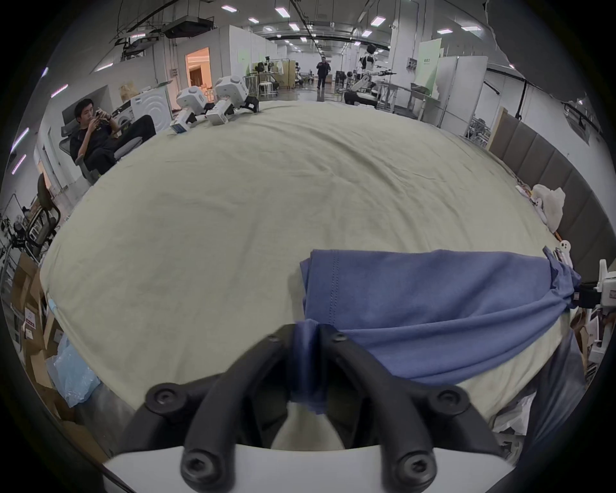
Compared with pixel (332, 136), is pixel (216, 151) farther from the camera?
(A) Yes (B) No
B
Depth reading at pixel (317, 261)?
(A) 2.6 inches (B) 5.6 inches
B
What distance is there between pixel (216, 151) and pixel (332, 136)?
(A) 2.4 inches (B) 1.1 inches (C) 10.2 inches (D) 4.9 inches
C
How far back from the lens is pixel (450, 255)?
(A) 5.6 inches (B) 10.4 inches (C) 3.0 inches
A
